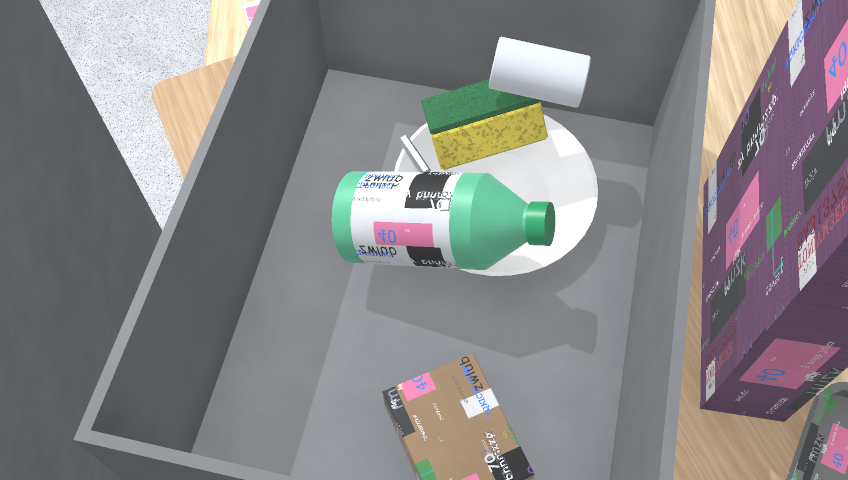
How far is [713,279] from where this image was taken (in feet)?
2.119

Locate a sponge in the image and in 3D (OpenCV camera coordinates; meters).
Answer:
(481,123), at (0.043, -0.087, 0.659)

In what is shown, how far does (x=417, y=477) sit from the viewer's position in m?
0.596

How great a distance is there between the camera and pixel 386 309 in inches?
26.28

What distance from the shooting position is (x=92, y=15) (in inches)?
76.82

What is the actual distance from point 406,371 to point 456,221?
0.127 metres

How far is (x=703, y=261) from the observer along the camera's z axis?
0.685 m

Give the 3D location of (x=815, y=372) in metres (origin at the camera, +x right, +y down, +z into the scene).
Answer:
(0.242, 0.082, 0.545)

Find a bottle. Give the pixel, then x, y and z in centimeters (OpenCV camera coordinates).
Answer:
(434, 219), at (0.7, -1.4, 59.3)

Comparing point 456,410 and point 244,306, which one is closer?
point 456,410

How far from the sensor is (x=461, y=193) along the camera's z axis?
0.591 meters

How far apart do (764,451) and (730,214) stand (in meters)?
0.168

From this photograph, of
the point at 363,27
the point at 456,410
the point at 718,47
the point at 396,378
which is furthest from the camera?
the point at 718,47

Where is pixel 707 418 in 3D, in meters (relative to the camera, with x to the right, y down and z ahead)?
(0.202, 0.127, 0.628)

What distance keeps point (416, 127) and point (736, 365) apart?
1.085 ft

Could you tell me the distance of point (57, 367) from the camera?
106.8 centimetres

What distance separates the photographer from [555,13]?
2.170 feet

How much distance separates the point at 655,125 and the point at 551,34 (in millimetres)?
126

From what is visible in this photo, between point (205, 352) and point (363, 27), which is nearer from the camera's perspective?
point (205, 352)
